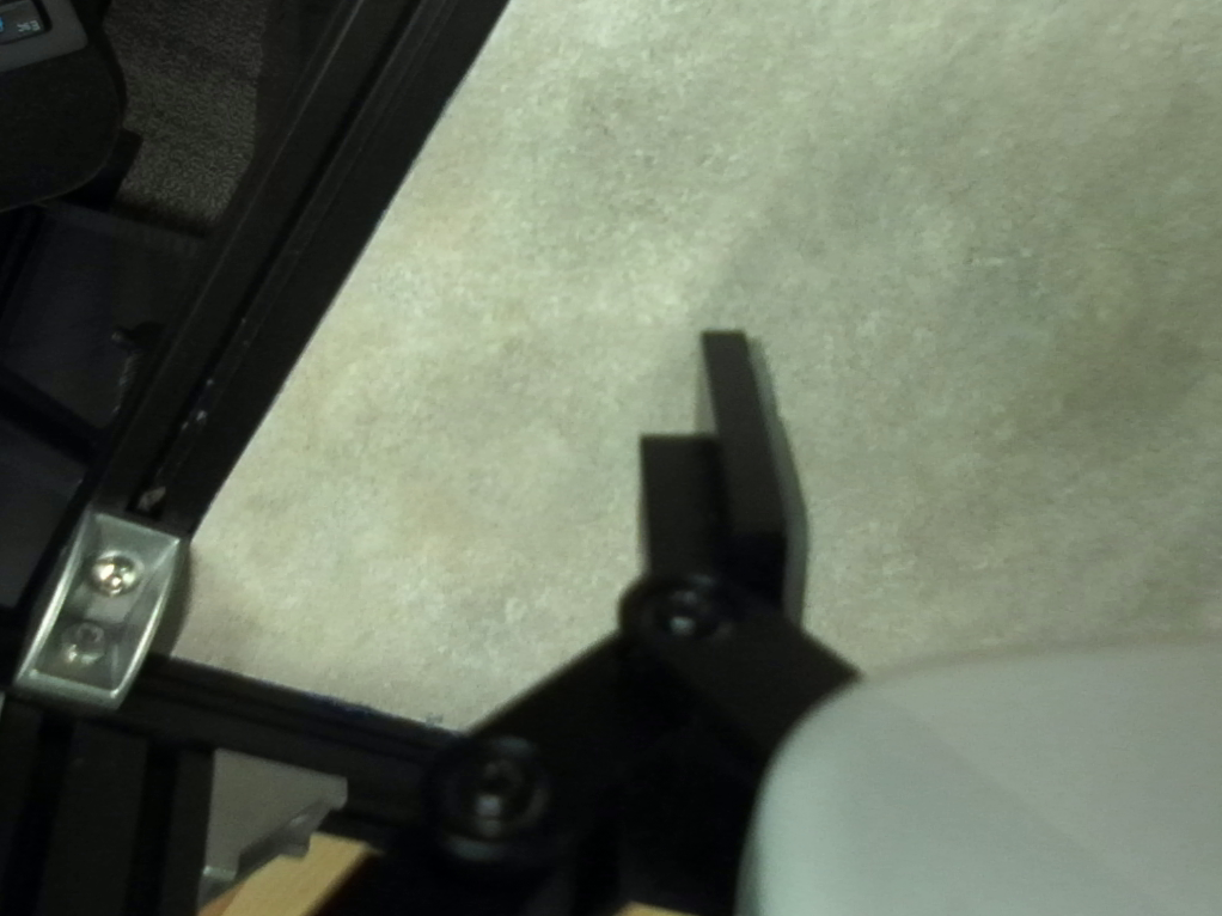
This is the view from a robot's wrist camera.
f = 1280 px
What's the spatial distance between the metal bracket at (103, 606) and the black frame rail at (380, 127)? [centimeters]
Close to 10.8 cm.

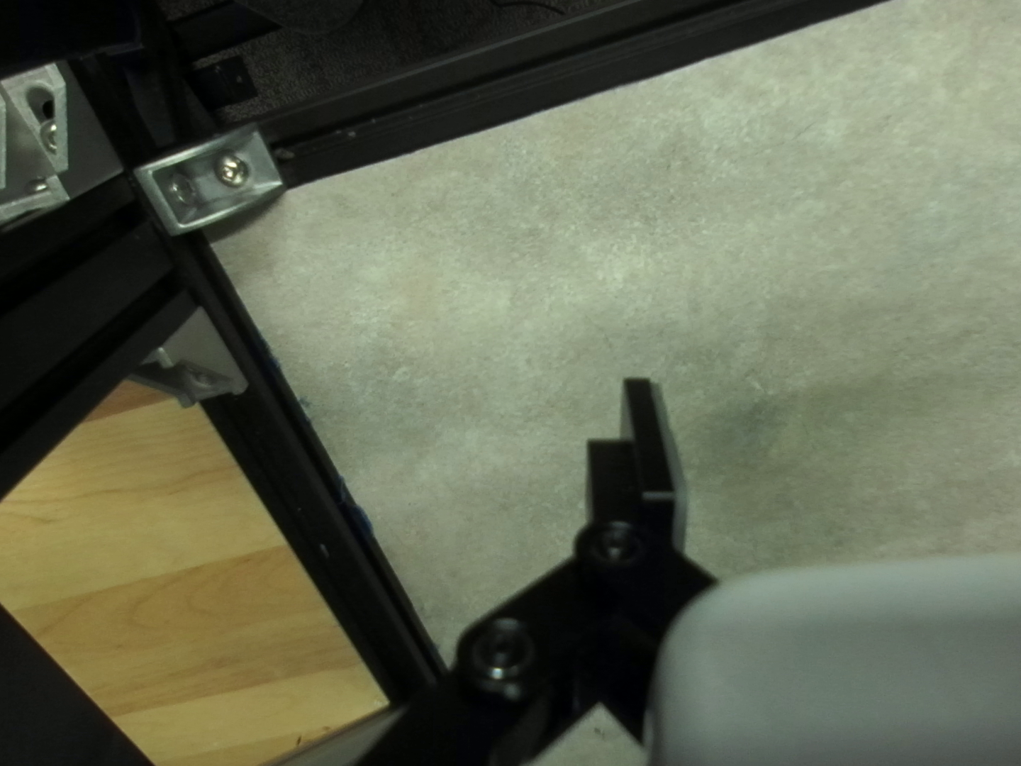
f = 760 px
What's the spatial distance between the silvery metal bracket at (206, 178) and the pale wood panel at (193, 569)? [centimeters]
Close to 16.3 cm.

